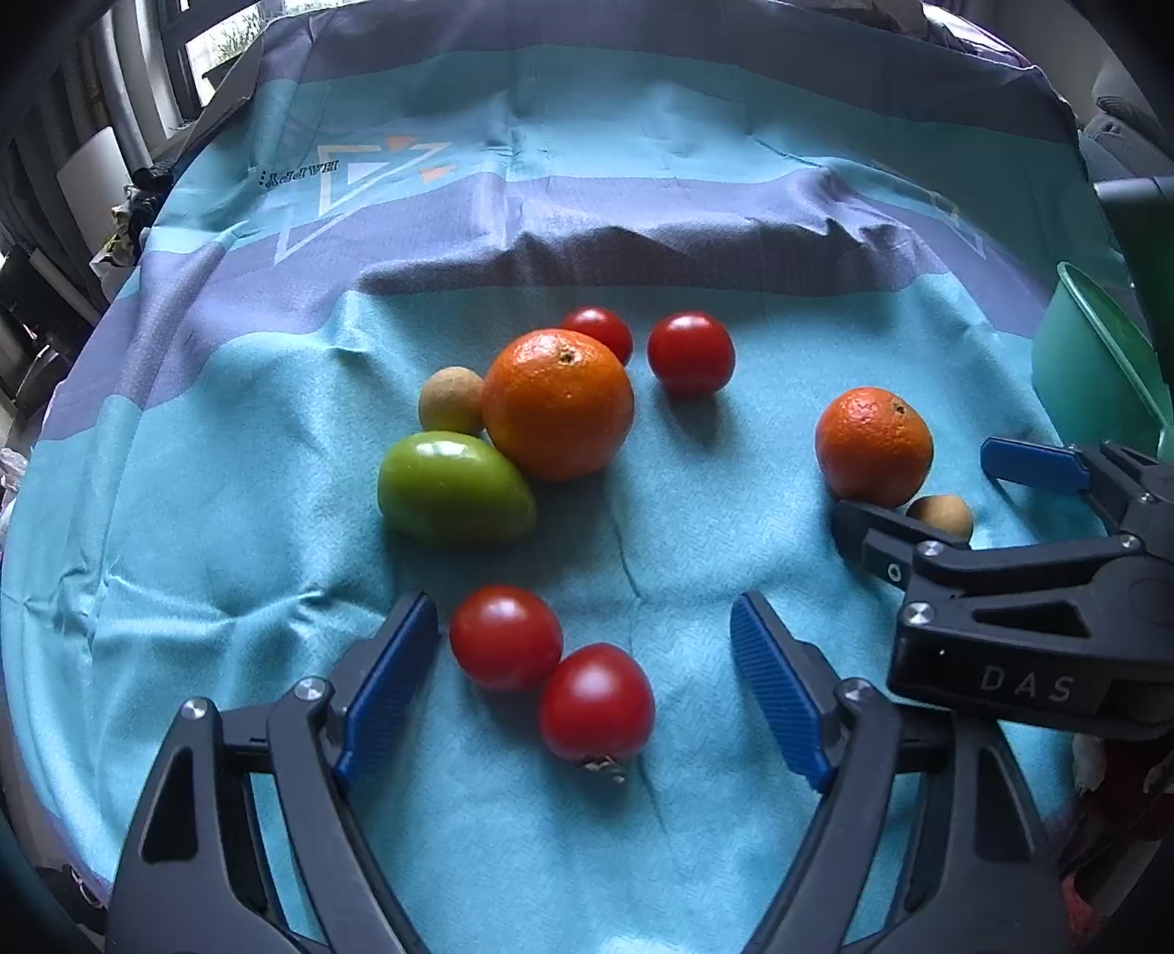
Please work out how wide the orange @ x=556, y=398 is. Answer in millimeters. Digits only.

43

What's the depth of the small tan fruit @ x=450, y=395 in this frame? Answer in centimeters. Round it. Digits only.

13

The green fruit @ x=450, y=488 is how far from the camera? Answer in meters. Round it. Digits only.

0.11

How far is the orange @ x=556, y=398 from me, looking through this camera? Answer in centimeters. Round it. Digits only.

12

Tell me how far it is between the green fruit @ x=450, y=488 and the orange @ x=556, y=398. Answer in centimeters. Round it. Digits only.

4

